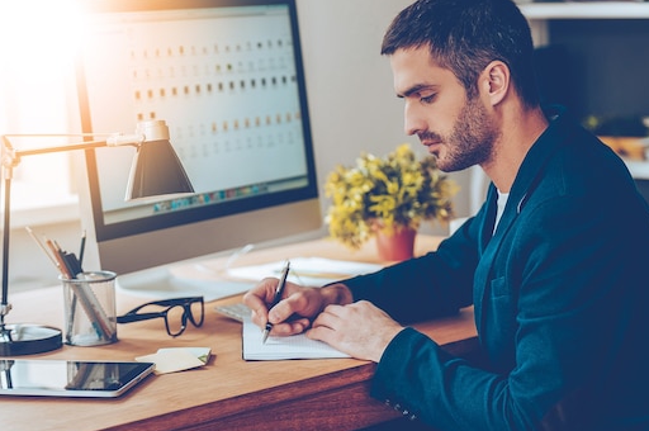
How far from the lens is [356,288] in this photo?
1876 mm

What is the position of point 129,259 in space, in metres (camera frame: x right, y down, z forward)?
(-0.32, 0.07, 1.93)

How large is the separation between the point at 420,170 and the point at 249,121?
38 cm

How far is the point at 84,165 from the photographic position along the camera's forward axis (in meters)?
1.87

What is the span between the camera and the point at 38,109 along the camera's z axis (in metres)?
2.58

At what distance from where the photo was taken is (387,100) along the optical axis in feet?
9.48

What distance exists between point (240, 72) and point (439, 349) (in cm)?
74

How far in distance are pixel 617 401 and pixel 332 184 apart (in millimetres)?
923

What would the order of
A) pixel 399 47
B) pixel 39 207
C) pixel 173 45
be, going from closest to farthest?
pixel 399 47, pixel 173 45, pixel 39 207

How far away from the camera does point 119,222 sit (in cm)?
192

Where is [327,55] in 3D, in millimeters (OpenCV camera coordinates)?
(8, -382, 2765)

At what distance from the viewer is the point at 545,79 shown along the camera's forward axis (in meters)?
2.95

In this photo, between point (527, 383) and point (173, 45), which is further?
point (173, 45)

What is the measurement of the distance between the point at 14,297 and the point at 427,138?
33.2 inches

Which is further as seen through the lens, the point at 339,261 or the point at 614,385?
the point at 339,261

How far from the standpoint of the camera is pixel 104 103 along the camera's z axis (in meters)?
1.90

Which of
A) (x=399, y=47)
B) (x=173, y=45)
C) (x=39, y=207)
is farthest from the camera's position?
(x=39, y=207)

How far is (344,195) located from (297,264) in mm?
161

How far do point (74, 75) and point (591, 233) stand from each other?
34.3 inches

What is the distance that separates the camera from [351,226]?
224cm

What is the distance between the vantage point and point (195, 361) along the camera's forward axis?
1.60m

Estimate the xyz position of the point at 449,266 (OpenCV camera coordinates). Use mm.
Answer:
(207, 85, 1922)
